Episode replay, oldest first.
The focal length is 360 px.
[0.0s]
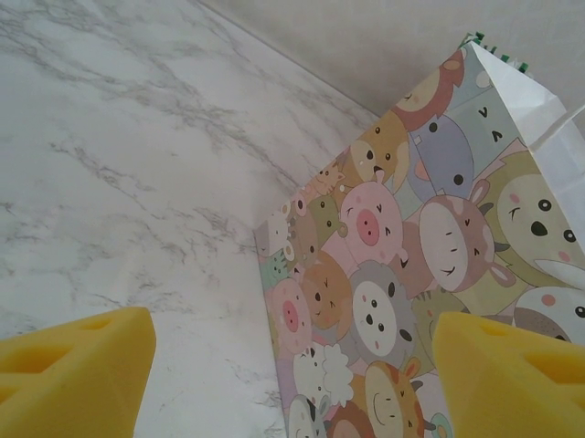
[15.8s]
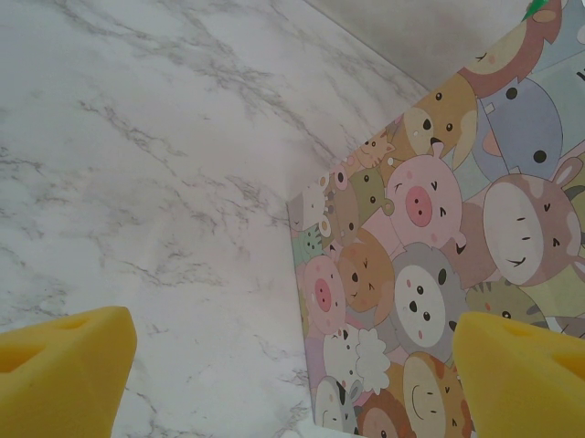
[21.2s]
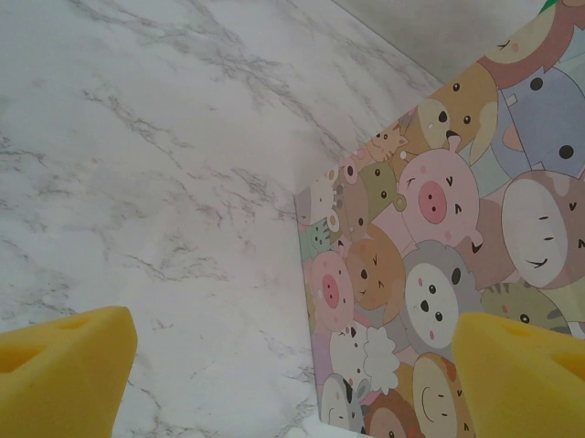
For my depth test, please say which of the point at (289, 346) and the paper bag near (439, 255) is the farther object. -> point at (289, 346)
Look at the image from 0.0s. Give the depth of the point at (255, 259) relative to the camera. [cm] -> 38.1
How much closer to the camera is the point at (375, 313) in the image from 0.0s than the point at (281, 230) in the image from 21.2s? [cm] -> 9.8
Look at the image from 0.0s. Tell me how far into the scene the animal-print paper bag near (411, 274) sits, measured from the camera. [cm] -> 22.3
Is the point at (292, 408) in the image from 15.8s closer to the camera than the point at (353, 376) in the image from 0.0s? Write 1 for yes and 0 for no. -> 0
